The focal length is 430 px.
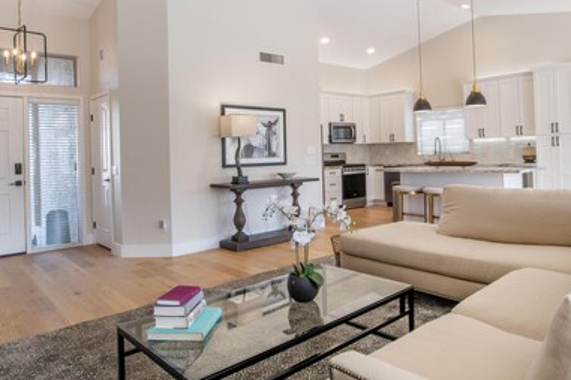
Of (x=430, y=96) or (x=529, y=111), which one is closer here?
(x=529, y=111)

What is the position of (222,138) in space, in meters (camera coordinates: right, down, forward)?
(-0.78, -0.67, 5.39)

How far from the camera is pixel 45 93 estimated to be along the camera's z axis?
5528 millimetres

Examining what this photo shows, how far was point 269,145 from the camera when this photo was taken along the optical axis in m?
5.85

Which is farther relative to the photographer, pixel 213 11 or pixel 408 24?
pixel 408 24

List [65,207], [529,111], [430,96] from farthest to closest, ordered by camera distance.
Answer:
[430,96], [529,111], [65,207]

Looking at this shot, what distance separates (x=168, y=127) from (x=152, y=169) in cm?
51

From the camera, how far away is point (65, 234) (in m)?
5.84

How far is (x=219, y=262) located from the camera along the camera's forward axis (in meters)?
4.70

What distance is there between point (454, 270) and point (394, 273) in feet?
1.61

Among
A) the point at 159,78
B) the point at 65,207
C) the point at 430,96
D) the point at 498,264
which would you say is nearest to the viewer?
the point at 498,264

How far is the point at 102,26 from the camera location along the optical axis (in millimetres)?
5301

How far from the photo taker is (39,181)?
18.4 feet

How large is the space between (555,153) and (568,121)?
0.52 metres

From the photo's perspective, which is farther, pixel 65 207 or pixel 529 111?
pixel 529 111

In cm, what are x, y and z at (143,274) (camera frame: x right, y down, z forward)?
(-138, 81, 437)

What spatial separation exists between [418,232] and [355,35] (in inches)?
207

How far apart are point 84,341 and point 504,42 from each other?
7.54 m

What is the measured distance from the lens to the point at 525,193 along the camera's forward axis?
10.5ft

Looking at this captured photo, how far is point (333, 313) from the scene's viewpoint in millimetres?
2199

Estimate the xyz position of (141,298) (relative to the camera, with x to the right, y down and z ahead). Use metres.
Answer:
(-1.17, 0.87, 3.69)

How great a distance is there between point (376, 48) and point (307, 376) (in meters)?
7.54

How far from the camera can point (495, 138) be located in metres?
7.46
